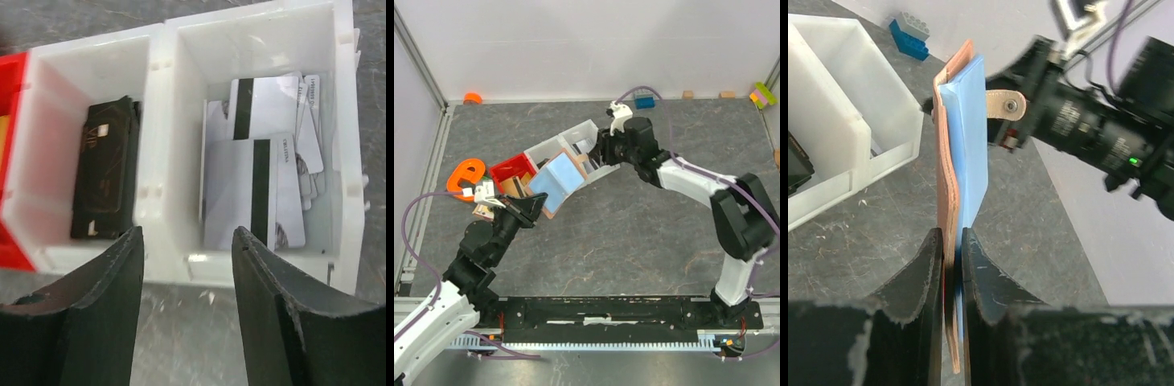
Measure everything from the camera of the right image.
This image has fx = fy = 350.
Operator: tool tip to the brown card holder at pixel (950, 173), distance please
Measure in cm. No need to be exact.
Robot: 4
